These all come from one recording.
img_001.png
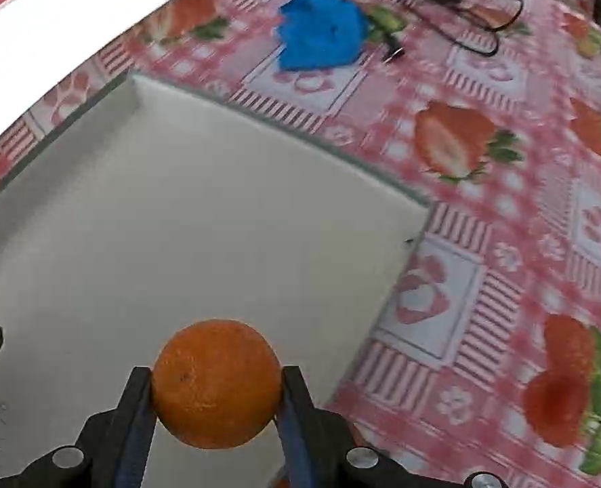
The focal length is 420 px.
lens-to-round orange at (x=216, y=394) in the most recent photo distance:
9.6 centimetres
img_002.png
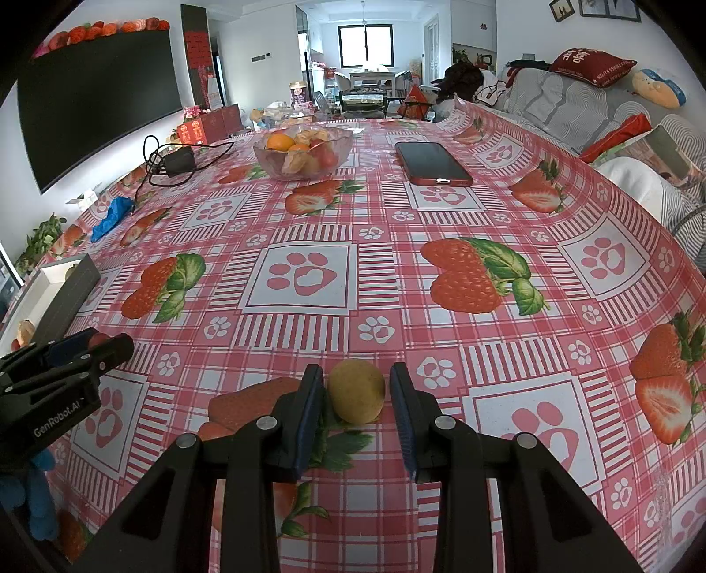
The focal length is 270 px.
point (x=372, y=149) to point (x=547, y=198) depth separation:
14.7 centimetres
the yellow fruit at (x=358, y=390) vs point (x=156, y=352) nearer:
the yellow fruit at (x=358, y=390)
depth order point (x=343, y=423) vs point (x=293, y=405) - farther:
point (x=343, y=423)
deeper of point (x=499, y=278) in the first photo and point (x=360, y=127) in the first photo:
point (x=360, y=127) in the first photo
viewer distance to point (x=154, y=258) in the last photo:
21.8 centimetres
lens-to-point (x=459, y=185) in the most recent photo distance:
27.2 centimetres
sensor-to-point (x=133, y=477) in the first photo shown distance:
7.3 centimetres
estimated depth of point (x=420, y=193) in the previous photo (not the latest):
20.1 centimetres
